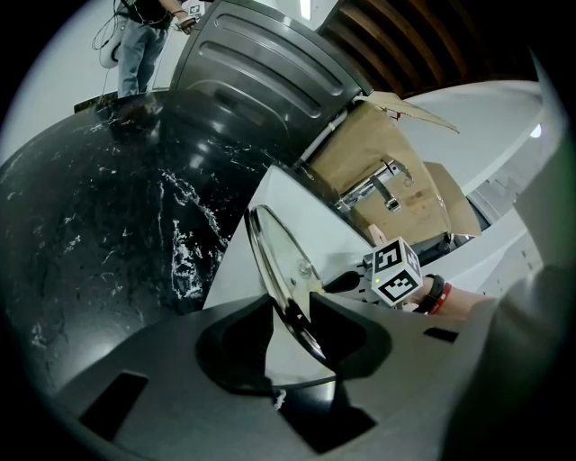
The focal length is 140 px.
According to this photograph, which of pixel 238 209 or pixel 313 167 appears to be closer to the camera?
pixel 238 209

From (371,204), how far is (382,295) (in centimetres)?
31.5

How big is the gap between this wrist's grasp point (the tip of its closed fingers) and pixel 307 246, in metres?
0.292

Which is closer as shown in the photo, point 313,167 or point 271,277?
point 271,277

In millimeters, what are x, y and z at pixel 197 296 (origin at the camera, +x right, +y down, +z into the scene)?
(-53, 39, 66)

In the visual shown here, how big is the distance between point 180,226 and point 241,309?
68 millimetres

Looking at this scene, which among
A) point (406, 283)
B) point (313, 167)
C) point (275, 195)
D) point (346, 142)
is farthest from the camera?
point (313, 167)

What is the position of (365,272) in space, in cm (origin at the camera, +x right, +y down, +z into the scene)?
(15.0, 8.4, 23.8)

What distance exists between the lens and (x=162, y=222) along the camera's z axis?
0.232ft

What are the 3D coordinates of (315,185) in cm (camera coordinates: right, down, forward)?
(5.9, -9.7, 29.2)

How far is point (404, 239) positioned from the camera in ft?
1.531

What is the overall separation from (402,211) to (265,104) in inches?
21.65

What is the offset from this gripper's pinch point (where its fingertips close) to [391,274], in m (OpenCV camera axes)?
(0.141, 0.011, 0.054)

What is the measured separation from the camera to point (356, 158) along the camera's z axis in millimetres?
321

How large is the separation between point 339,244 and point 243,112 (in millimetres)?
499

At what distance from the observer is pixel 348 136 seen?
1.076 ft

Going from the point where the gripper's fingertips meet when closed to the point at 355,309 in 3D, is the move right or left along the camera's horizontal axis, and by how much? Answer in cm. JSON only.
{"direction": "right", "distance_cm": 3.0}

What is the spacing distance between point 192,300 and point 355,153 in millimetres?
424

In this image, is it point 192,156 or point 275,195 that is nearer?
point 192,156

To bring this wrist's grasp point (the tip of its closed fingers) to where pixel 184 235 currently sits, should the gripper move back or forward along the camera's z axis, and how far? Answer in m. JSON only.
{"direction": "back", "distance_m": 0.032}

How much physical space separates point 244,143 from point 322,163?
299 millimetres

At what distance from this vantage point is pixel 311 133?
38.8 cm

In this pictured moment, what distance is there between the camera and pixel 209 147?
0.138m

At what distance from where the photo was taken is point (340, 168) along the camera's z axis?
14.18 inches

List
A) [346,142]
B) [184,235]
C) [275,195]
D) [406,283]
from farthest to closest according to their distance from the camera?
1. [346,142]
2. [275,195]
3. [406,283]
4. [184,235]

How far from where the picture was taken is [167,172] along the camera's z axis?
8.8 centimetres

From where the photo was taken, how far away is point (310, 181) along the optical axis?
11.34 inches
